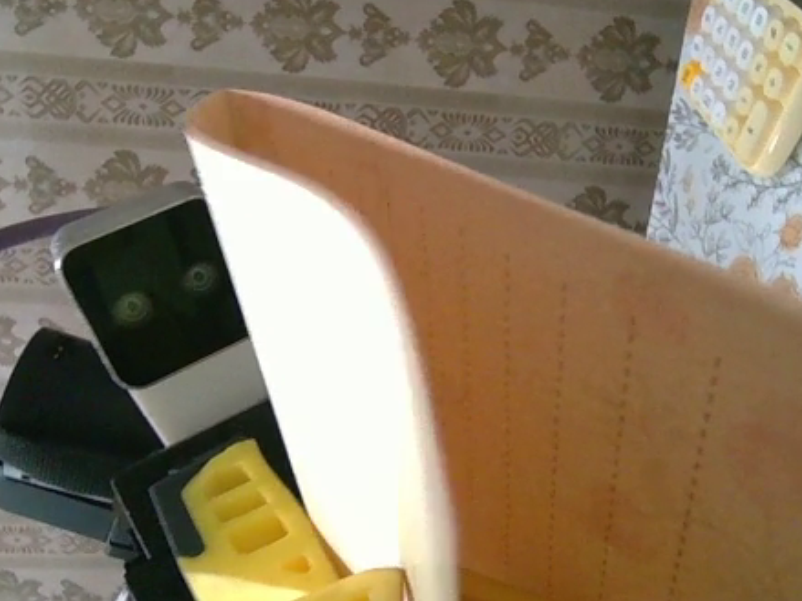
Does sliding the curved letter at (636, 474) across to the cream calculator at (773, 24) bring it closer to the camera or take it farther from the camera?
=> Farther.
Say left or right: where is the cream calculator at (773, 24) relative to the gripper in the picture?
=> Right.
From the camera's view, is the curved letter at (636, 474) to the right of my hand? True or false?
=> True.
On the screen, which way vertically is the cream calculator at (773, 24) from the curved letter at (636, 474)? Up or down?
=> Up.
